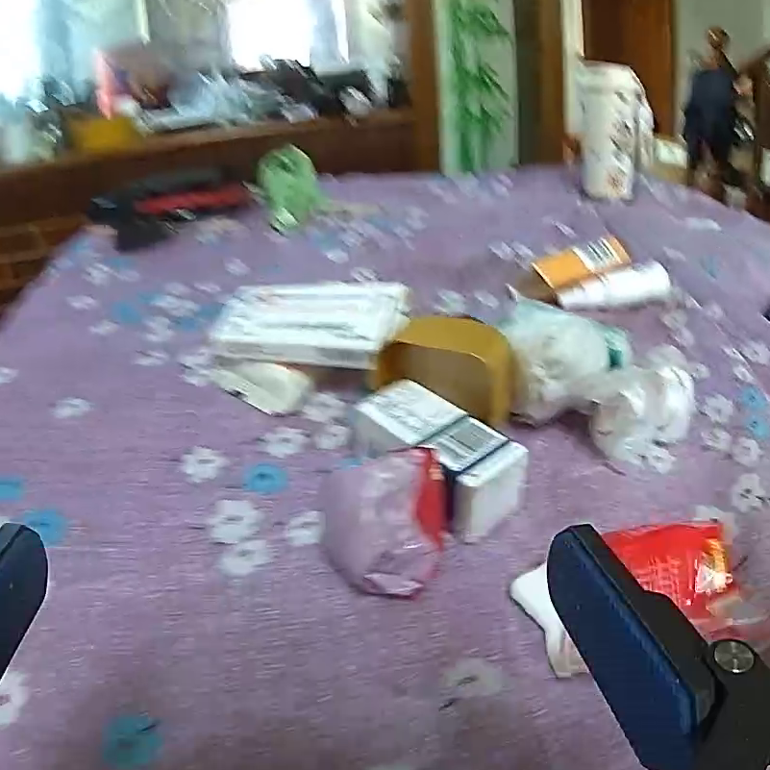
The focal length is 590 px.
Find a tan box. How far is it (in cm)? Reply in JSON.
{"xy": [447, 361], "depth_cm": 26.6}
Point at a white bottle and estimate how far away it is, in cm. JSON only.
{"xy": [626, 286], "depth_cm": 41.7}
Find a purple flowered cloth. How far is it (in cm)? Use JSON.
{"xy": [264, 728], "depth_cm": 17.0}
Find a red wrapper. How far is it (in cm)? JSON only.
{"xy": [683, 573], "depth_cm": 18.1}
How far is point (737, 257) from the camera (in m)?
0.488
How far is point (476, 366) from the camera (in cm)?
25.6
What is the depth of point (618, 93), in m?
0.629
